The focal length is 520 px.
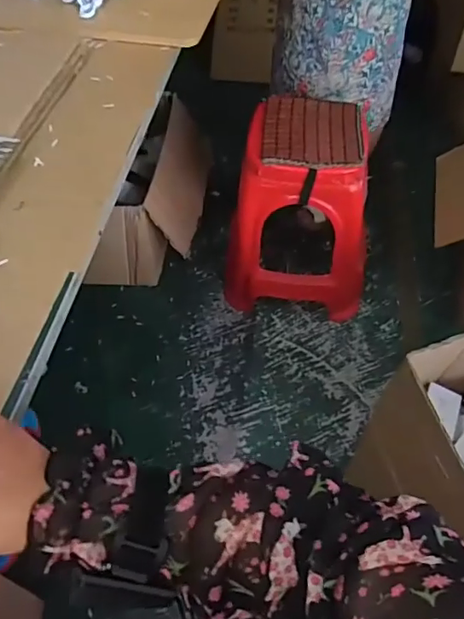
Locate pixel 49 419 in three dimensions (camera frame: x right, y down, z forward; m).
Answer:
(-0.436, 0.262, 1.280)

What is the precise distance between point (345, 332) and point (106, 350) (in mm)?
641

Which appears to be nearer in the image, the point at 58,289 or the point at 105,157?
the point at 58,289

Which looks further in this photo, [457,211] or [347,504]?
[457,211]

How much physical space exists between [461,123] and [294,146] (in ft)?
3.395

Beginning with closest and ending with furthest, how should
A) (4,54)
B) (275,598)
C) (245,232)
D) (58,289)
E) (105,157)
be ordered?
(275,598), (58,289), (105,157), (4,54), (245,232)

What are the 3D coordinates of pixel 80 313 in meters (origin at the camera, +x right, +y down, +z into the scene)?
(-0.414, 0.010, 1.460)

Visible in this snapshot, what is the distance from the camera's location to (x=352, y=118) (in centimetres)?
123.8

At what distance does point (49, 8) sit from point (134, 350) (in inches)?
31.24

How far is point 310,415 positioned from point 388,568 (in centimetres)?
101.0

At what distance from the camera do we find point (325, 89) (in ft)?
4.436

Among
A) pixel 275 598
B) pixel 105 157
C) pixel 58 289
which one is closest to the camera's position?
pixel 275 598

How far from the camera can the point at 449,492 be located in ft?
2.341

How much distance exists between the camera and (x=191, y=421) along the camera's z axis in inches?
50.32

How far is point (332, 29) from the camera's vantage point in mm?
1237

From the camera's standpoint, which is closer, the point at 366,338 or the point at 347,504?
the point at 347,504

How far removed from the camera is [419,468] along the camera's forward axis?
781 millimetres

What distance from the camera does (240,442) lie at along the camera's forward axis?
1241mm

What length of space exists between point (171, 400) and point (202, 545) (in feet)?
3.224

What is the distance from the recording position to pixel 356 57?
50.23 inches

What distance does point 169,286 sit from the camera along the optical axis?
1532 millimetres

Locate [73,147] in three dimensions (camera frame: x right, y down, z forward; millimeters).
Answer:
(-217, -224, 730)

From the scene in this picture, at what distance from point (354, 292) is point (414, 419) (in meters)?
0.673
